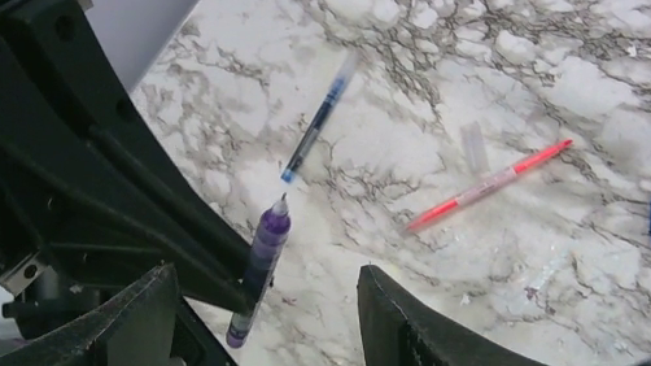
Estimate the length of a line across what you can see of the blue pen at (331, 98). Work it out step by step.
Physical size ≈ 14.3 cm
Opposite edges: (286, 180), (356, 54)
Size in pixels = √((356 − 286)² + (180 − 54)²) = 144 px
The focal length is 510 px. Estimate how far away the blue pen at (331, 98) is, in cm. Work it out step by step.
Distance = focal length × physical size ÷ size in pixels = 510 × 14.3 ÷ 144 = 50.6 cm
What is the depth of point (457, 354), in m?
0.080
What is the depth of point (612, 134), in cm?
36.6
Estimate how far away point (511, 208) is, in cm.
38.7
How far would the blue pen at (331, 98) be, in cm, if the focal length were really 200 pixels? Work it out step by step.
Distance = focal length × physical size ÷ size in pixels = 200 × 14.3 ÷ 144 = 19.9 cm
